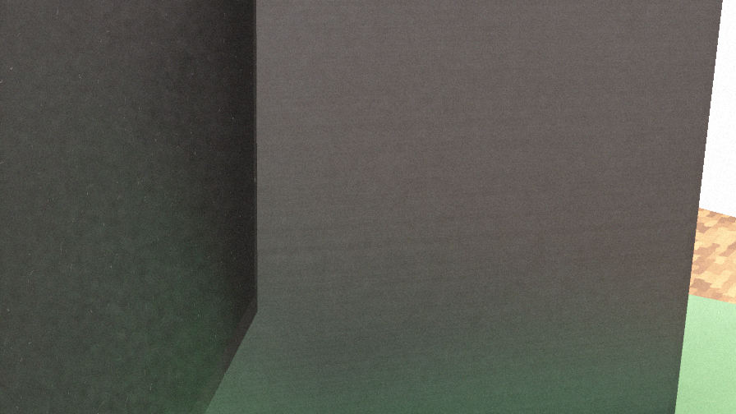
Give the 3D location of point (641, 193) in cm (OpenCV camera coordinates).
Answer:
(14.7, -0.7, 58.7)

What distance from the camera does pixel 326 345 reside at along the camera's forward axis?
0.558m

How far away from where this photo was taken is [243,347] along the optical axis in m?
0.545

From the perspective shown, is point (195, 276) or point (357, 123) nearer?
point (195, 276)

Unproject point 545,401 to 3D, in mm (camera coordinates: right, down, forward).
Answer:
(99, 108, 607)

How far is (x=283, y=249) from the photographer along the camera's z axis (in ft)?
1.760

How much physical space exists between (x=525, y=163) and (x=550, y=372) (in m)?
0.123

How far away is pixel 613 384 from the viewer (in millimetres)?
617

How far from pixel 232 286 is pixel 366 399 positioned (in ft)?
0.589

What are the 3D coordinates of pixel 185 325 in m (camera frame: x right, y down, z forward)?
(-0.058, 0.038, 0.346)

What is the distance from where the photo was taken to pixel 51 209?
0.228m

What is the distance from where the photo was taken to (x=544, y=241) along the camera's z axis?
22.76 inches

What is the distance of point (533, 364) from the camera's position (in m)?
0.598

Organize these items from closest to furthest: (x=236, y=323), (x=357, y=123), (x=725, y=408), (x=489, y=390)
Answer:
(x=236, y=323), (x=357, y=123), (x=489, y=390), (x=725, y=408)

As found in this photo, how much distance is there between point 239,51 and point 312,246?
156 mm

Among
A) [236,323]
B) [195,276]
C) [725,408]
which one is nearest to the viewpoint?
[195,276]

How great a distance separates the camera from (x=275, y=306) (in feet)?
1.784

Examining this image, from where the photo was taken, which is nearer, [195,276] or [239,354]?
[195,276]

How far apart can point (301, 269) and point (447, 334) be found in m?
0.090

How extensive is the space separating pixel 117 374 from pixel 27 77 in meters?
0.096

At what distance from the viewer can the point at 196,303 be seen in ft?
1.182
